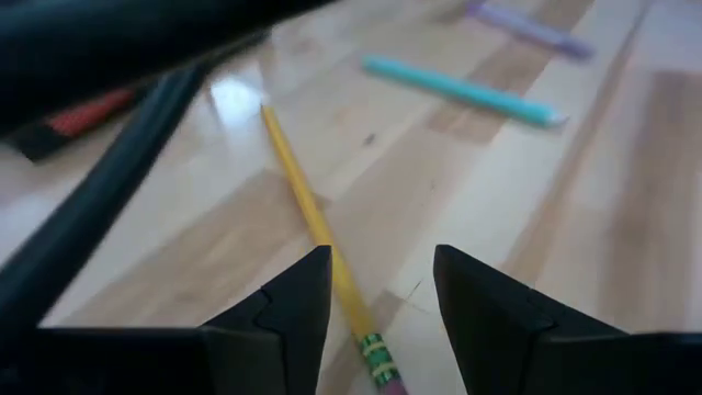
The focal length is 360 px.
Q: Where do I need to move, side to side and up and down, to be pointing at the yellow pencil near [374, 350]? Roughly is fine.
A: left by 0cm / down by 3cm
